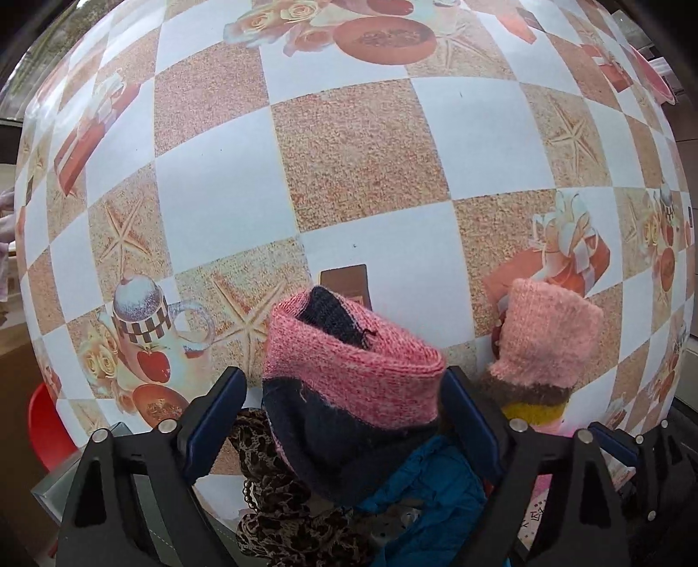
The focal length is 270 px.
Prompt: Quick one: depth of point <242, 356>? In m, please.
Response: 0.12 m.

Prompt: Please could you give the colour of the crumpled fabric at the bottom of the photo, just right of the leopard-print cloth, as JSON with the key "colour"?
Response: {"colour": "blue"}

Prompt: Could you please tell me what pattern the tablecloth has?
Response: Checkered, with printed pictures

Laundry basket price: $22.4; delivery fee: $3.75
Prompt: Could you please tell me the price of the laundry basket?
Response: The laundry basket costs $22.4.

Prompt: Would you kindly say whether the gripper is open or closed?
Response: The gripper is open, with its jaws apart.

